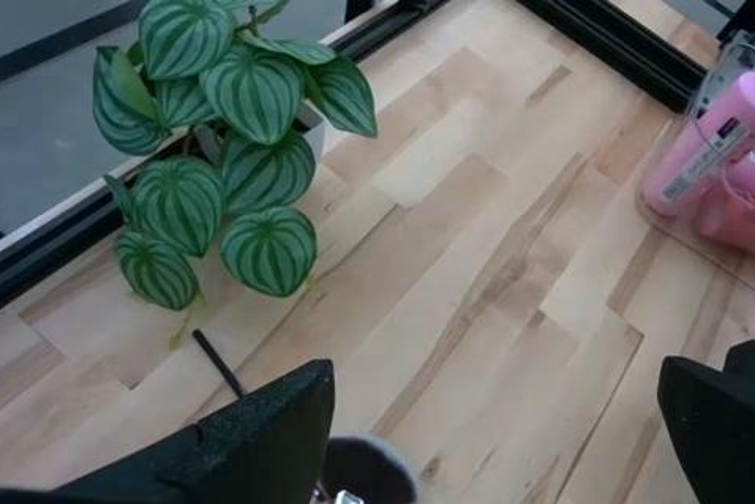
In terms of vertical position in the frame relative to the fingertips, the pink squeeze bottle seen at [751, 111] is further up.
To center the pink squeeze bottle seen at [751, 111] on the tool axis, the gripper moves 214 mm right and 51 mm up.
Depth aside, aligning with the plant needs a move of 143 mm left and 69 mm up.
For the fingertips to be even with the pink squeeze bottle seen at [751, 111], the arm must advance 309 mm.
